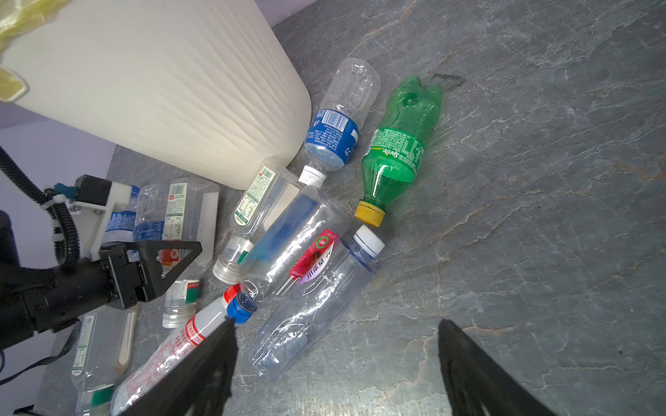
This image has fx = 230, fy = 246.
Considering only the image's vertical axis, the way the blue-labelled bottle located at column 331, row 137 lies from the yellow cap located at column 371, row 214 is up.
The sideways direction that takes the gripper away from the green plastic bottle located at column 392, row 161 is left.
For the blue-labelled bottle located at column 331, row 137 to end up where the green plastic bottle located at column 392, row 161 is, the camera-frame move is 2.4 in to the right, 1.3 in down and 1.7 in back.
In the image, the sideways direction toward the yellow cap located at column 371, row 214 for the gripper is right.
